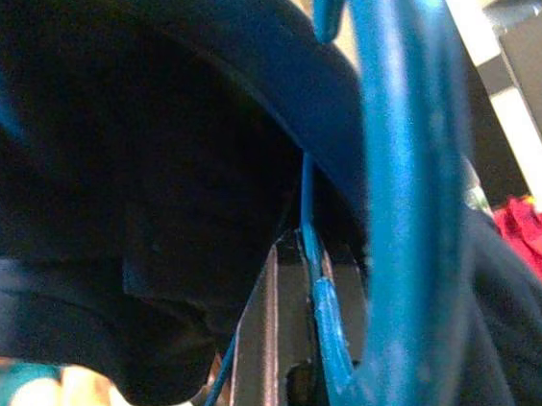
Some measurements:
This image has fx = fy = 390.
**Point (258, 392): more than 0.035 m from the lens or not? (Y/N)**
Y.

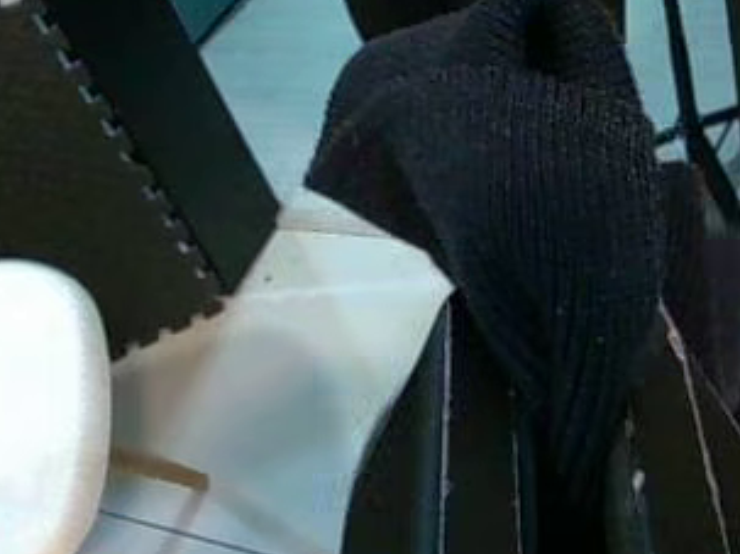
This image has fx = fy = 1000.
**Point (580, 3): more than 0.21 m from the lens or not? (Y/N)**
N.

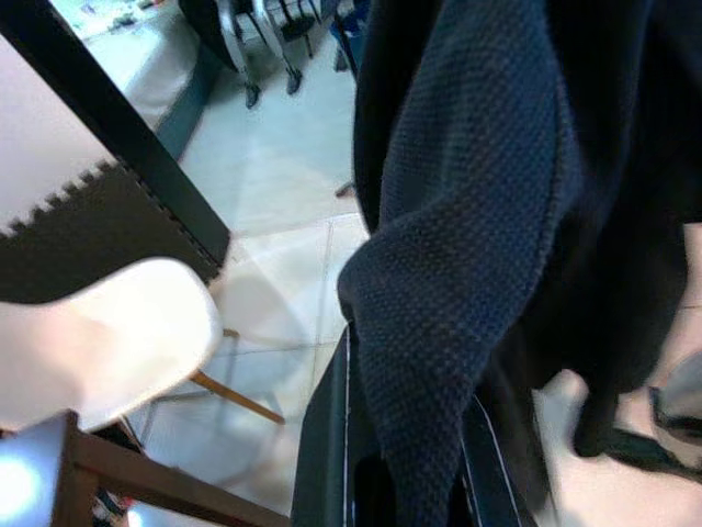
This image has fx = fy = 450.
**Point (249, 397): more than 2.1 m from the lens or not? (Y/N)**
N.

